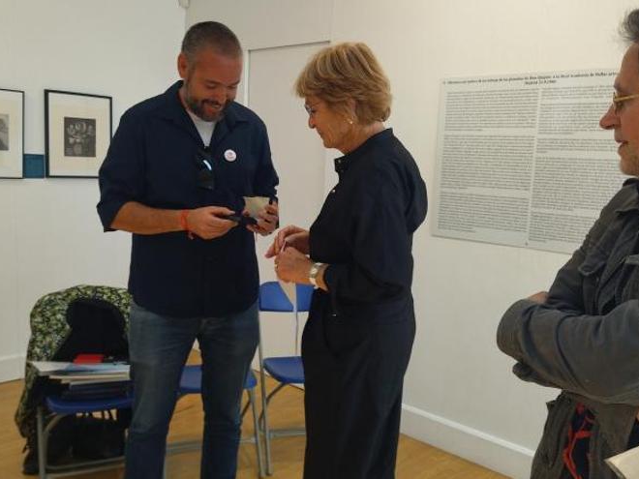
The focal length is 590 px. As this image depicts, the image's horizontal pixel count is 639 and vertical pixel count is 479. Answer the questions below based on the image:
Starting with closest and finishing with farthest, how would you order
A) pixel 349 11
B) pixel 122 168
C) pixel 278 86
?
pixel 122 168 → pixel 349 11 → pixel 278 86

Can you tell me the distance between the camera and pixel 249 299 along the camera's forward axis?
2213mm

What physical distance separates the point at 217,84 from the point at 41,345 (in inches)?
60.7

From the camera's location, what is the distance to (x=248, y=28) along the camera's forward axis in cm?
434

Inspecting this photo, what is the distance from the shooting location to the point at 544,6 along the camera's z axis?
275 centimetres

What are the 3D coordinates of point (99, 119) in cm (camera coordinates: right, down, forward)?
(-163, -89, 438)

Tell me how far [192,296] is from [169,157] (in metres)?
0.49

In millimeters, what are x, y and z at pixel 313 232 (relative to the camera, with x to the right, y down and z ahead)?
(-19, -20, 1752)

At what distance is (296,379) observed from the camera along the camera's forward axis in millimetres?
2904

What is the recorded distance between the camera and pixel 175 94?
211 cm

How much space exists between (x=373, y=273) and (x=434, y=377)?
195 centimetres

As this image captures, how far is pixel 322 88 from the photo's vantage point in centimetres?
170

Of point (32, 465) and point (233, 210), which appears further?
point (32, 465)

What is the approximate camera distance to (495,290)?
9.88 feet

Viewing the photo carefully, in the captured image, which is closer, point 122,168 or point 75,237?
point 122,168

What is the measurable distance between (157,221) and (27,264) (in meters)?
2.61

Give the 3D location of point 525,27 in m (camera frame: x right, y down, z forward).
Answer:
(1.00, -1.03, 2.83)

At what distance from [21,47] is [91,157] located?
846 millimetres

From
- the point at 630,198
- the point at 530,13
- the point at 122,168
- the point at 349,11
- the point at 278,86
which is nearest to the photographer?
the point at 630,198

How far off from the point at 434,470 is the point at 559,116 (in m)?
1.88

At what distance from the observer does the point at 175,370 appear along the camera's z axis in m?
2.12

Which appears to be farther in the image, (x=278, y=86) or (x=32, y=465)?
(x=278, y=86)

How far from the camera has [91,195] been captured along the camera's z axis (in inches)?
173
